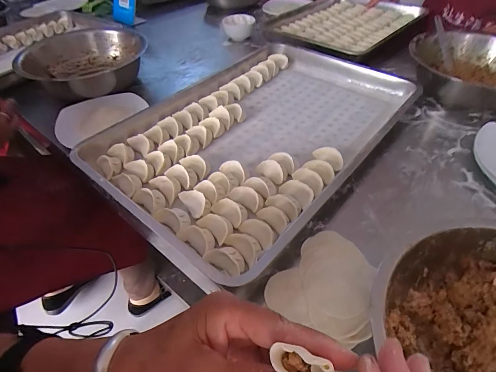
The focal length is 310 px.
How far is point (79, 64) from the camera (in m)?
0.72
